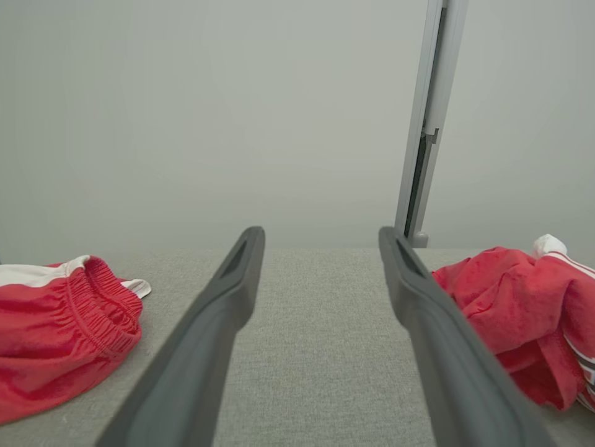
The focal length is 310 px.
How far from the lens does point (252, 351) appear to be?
269 mm

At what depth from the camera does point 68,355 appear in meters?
0.229

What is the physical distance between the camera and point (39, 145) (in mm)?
645

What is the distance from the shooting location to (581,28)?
21.25 inches

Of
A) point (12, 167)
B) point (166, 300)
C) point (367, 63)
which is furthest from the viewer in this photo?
point (12, 167)

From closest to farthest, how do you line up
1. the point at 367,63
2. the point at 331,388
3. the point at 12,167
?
the point at 331,388 < the point at 367,63 < the point at 12,167

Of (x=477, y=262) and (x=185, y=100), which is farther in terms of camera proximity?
(x=185, y=100)

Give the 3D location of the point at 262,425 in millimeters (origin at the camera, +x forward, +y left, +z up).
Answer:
(211, 23, -137)

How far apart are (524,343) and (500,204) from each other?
63.9 centimetres

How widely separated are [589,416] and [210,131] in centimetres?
67.9

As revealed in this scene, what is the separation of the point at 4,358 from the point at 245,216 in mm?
513

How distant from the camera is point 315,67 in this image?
1.932 feet

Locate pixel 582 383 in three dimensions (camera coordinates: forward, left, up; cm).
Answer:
(17.4, -18.4, -10.5)

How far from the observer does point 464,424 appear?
0.166 ft

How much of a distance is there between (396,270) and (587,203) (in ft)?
3.145

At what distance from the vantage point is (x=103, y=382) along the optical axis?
0.249 meters

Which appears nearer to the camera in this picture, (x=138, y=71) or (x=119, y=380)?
(x=119, y=380)

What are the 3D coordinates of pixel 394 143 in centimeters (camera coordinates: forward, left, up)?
(65.1, -21.5, 17.7)

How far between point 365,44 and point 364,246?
1.478 ft

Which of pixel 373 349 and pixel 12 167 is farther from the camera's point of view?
pixel 12 167

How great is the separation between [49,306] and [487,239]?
2.816 ft

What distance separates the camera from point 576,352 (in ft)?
0.559

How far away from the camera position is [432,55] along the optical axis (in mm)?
579
